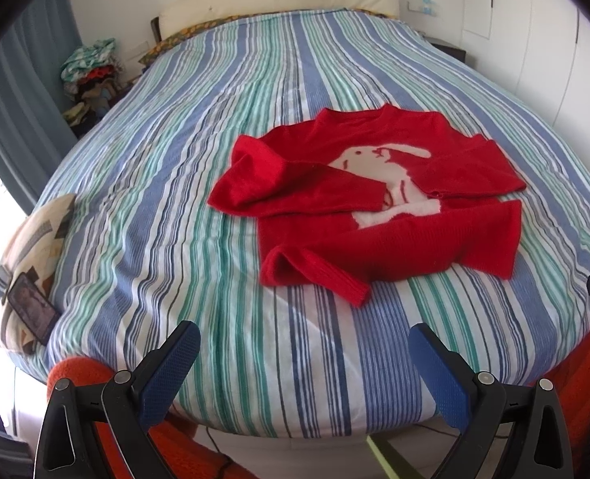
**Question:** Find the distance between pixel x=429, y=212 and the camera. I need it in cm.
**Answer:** About 27.4 centimetres.

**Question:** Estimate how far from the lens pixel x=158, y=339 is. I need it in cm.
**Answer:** About 21.9 centimetres.

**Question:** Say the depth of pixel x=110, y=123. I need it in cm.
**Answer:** About 74.6 centimetres.

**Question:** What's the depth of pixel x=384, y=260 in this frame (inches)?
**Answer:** About 9.6 inches.

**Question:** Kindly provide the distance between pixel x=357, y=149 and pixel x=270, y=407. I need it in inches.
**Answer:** About 14.9 inches.

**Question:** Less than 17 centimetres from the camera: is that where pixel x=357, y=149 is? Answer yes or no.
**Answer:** No.

